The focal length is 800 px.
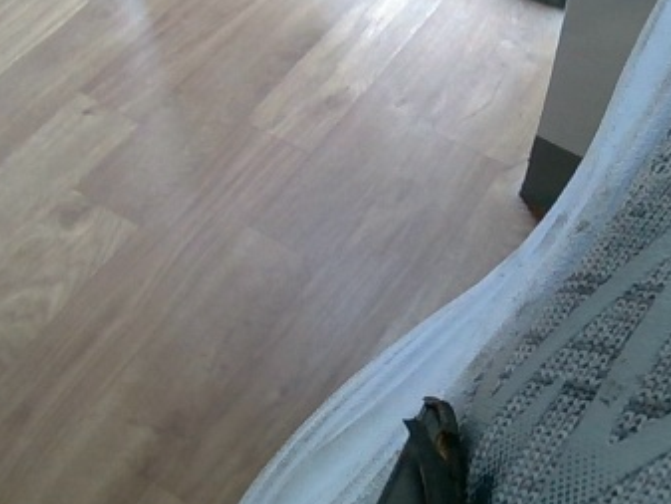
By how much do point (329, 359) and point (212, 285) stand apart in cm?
15.5

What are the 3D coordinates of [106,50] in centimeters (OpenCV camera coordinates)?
(-30.0, -26.5, 106.7)

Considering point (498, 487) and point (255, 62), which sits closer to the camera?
point (498, 487)

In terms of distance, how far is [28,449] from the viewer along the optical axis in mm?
766

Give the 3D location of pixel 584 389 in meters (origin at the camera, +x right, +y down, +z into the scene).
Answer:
(0.025, 0.014, 0.079)

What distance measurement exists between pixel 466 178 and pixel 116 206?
0.398 metres

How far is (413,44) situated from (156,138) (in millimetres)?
346

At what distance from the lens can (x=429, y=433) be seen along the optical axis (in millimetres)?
88

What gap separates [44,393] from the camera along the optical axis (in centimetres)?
79.6

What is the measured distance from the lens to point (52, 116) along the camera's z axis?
3.302ft

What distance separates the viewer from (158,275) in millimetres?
860

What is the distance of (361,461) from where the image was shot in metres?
0.119

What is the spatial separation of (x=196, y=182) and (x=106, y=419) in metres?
0.291

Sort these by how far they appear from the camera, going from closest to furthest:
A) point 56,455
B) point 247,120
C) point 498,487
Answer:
point 498,487 < point 56,455 < point 247,120

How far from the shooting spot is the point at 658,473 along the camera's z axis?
66mm

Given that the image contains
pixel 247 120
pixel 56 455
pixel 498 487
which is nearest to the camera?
pixel 498 487

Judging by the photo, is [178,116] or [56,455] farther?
[178,116]

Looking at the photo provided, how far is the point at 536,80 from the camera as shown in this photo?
97.2 centimetres

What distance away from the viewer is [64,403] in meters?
0.788

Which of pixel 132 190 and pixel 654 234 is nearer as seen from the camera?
pixel 654 234

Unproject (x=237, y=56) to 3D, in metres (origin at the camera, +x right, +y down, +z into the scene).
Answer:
(-0.125, -0.253, 1.040)

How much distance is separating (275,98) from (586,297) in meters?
0.925

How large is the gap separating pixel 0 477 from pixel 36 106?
1.566 ft
